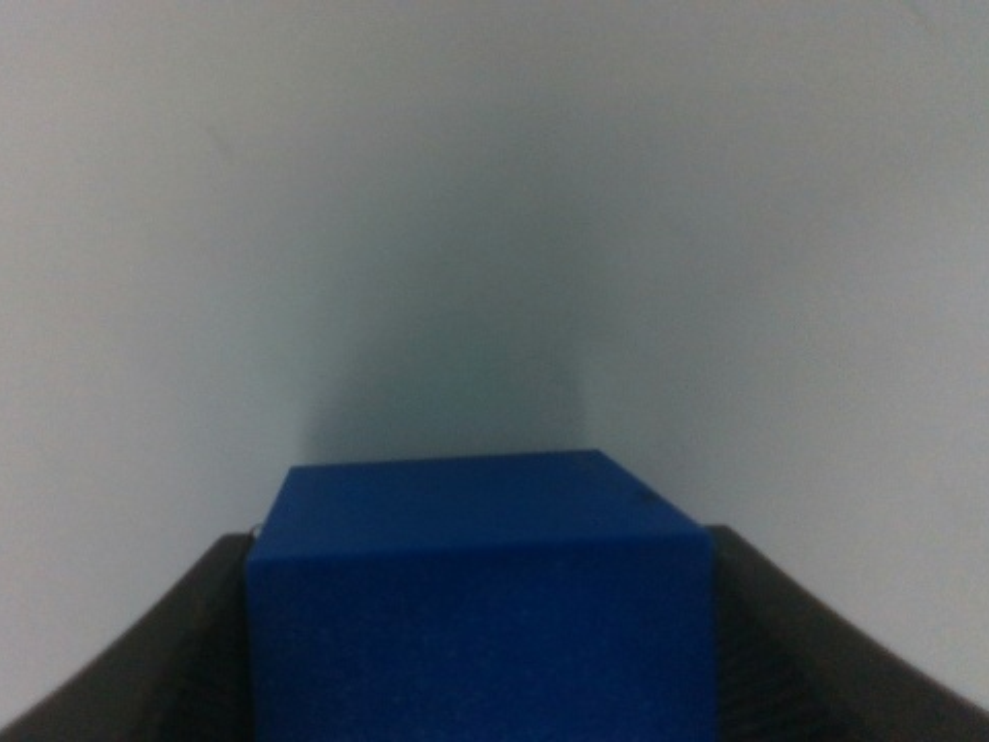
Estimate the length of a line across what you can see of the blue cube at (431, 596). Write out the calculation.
Actual span ~ 5.3 cm
Edges: (248, 596), (711, 596)
Apparent span = 711 - 248 = 463 px
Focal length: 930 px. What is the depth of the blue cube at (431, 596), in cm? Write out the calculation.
Distance = focal length * actual span / apparent span = 930 * 5.3 / 463 = 10.6 cm
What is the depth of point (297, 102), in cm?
15.8
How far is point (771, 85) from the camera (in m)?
0.164
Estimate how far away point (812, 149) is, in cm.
16.7
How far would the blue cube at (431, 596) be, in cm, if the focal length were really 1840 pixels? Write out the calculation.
Distance = focal length * actual span / apparent span = 1840 * 5.3 / 463 = 21.1 cm
